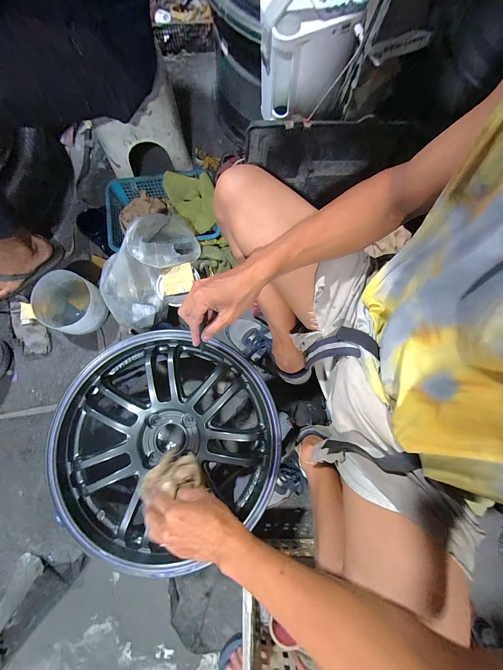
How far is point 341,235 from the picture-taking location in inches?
13.15

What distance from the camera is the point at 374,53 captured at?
1.139 feet

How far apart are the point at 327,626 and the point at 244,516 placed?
0.253 meters

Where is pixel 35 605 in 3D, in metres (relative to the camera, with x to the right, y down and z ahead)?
(-0.486, 0.609, 0.539)

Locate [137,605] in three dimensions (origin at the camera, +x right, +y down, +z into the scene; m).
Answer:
(-0.280, 0.664, 0.586)

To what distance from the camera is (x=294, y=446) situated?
22.96 inches

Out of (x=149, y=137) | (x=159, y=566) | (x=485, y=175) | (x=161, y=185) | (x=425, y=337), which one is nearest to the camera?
(x=485, y=175)

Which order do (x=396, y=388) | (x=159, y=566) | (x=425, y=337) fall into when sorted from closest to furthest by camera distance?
1. (x=425, y=337)
2. (x=396, y=388)
3. (x=159, y=566)

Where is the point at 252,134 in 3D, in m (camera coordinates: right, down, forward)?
(0.003, -0.366, 0.436)

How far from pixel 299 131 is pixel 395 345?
1.290 feet

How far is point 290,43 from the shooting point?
0.350 m

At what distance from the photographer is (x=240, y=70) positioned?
2.004 feet

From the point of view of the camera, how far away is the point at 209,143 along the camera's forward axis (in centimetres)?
79.2

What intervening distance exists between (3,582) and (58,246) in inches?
33.42

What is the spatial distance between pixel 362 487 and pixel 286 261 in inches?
14.00

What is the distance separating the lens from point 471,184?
0.216 meters

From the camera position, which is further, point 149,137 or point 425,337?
point 149,137

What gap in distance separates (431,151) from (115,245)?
0.677 metres

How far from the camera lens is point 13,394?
638mm

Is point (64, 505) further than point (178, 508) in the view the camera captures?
Yes

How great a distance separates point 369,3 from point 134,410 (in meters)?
0.740

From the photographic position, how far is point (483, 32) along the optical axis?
0.345 m

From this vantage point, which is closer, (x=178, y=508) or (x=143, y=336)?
(x=178, y=508)
